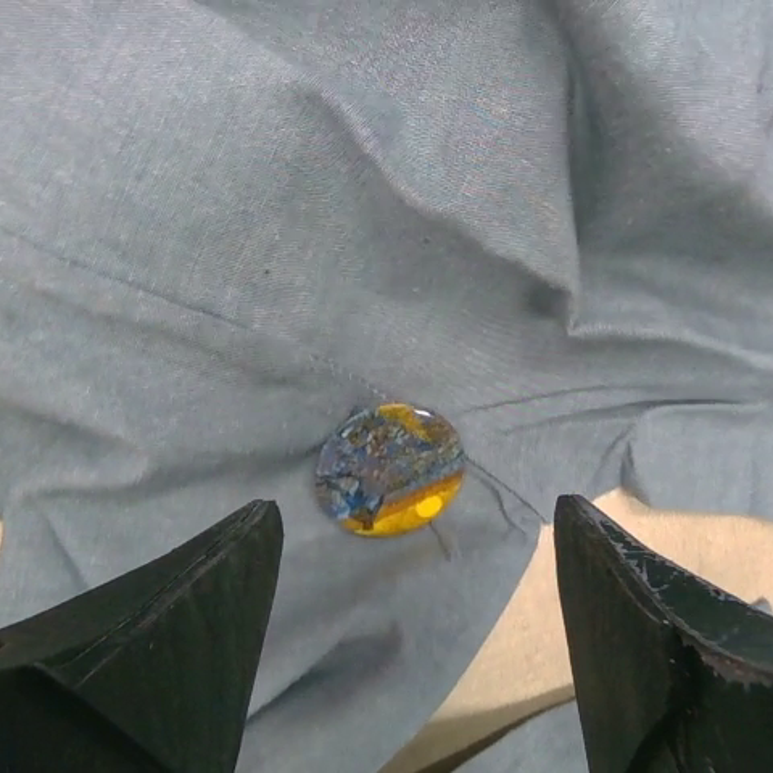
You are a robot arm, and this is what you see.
**What about the garment at 707,240, within 50mm of the jaw tips? True or false?**
false

